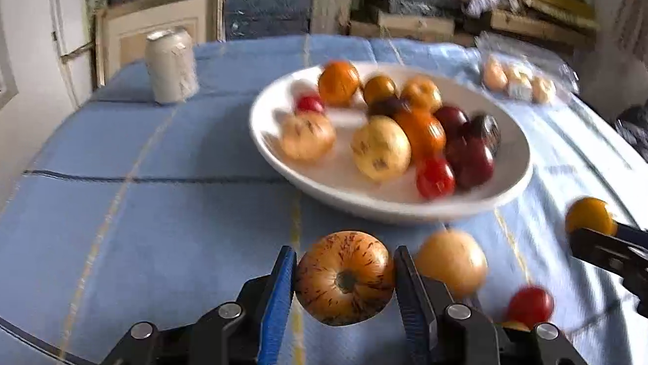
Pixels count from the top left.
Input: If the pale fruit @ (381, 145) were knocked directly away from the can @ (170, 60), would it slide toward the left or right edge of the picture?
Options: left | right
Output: right
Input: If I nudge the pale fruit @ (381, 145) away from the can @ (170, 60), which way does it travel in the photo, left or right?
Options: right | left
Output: right
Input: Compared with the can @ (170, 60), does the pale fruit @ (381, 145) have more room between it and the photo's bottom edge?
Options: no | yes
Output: no
